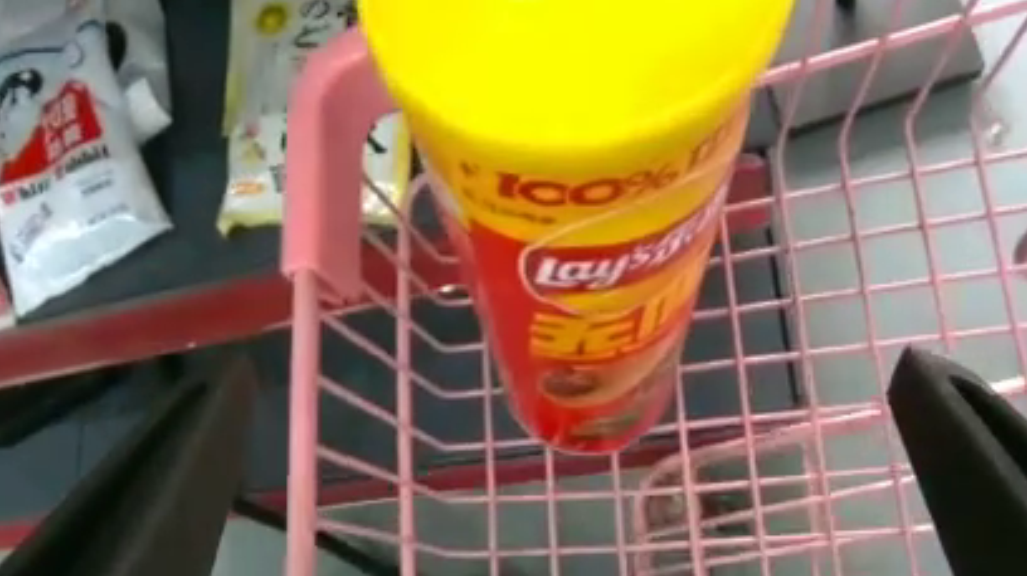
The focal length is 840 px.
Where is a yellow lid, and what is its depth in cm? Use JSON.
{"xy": [567, 54], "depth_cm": 12.3}
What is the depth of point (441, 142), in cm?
13.5
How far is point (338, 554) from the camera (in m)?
0.990
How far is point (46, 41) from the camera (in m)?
0.555
